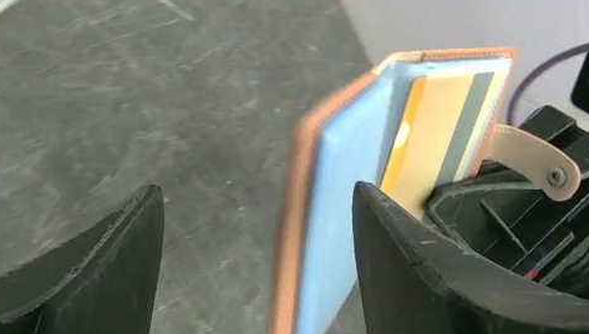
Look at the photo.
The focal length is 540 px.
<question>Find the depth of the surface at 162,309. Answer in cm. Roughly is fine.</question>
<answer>around 36 centimeters</answer>
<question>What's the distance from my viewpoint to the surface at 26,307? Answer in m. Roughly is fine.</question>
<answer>around 0.07 meters</answer>
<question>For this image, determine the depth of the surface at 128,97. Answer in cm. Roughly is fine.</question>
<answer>around 39 centimeters</answer>
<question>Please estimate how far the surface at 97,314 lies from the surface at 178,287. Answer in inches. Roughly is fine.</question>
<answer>around 12 inches</answer>
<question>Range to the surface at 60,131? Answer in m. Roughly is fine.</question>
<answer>around 0.34 meters</answer>
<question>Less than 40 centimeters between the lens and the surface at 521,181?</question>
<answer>yes</answer>
